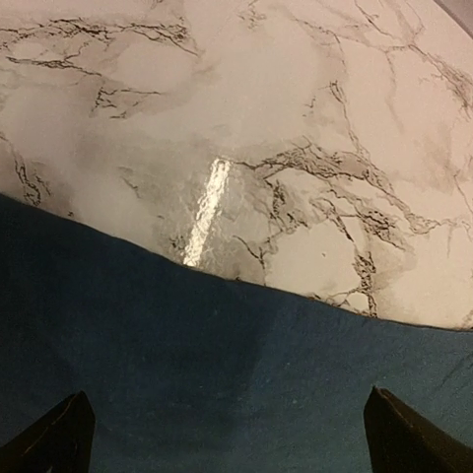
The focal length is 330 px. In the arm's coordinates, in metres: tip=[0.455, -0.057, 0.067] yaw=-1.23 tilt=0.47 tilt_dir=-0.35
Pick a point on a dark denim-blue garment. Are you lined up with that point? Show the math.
Dark denim-blue garment: pixel (207, 373)
Where the gripper would land: (190, 349)
Error right in the picture ≈ 0.008 m
Error up in the picture ≈ -0.014 m
Picture right, in the arm's axes = (cos(yaw), sin(yaw)) = (cos(-1.23), sin(-1.23)) = (0.334, -0.942)
Picture up, in the arm's axes = (-sin(yaw), cos(yaw)) = (0.942, 0.334)
Move = error right × picture right + error up × picture up = 0.008 × (0.334, -0.942) + (-0.014) × (0.942, 0.334) = (-0.011, -0.012) m
Goal = tip + move = (0.455, -0.057) + (-0.011, -0.012) = (0.444, -0.069) m
Distance to move = √((-0.011)² + (-0.012)²) = 0.016 m
Lined up (within 0.02 m)? 0.016 < 0.02, so yes
